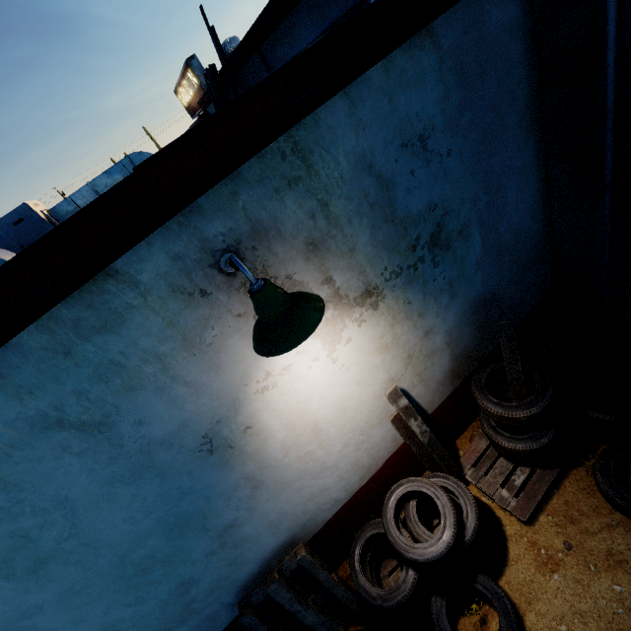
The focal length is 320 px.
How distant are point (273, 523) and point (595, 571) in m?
2.84

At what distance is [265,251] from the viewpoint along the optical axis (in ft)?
6.72

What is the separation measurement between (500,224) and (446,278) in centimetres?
79

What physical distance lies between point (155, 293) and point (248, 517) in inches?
84.5

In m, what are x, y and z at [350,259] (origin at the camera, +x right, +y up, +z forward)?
(0.26, 0.42, 2.38)

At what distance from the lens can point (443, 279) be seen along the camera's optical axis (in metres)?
2.94

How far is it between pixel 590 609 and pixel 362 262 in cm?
340

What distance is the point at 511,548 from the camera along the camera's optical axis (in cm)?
309

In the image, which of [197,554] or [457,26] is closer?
[457,26]

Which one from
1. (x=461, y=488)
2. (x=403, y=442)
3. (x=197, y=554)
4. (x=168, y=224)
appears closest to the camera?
(x=168, y=224)

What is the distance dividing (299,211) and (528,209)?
8.42 feet

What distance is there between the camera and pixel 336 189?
2137 millimetres

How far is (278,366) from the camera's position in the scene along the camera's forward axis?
94.0 inches

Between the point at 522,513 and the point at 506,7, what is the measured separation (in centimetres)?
433

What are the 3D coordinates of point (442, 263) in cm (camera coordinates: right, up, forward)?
(115, 47, 286)

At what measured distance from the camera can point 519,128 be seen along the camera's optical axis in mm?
2754

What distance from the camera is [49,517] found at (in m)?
1.96

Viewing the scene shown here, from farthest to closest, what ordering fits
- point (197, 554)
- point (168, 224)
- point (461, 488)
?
1. point (461, 488)
2. point (197, 554)
3. point (168, 224)

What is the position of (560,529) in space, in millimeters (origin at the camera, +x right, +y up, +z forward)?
(2346, -2054, 3021)

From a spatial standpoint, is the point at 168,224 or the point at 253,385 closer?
the point at 168,224

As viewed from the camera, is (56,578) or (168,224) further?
(56,578)

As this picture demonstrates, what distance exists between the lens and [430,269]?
2.81 metres

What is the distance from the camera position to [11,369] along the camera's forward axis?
1.62 metres
